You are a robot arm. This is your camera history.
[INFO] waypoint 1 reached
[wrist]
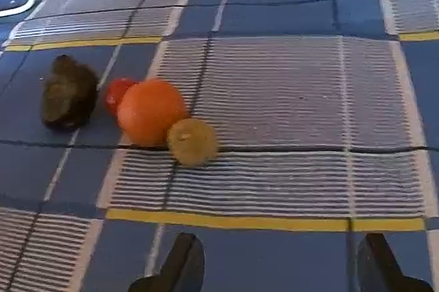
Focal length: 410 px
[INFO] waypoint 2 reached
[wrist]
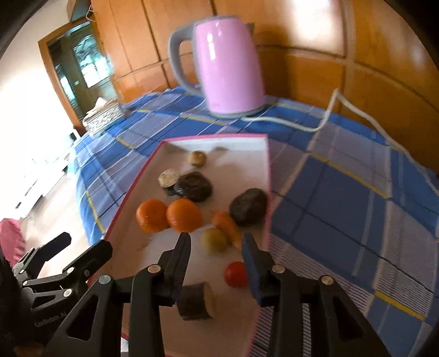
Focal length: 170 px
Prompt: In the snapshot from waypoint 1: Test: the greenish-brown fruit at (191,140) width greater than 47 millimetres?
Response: no

